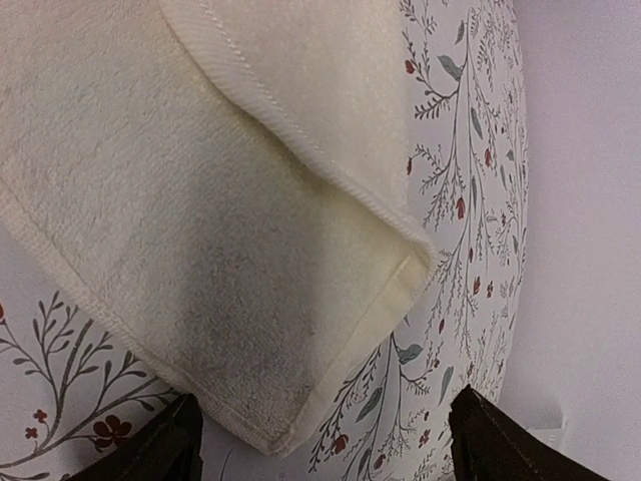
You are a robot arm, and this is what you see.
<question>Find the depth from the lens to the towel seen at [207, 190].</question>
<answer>0.096 m</answer>
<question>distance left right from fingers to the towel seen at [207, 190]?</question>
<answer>left: 0.035 m</answer>
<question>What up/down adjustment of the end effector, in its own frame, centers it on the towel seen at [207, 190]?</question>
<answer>up: 0.059 m</answer>
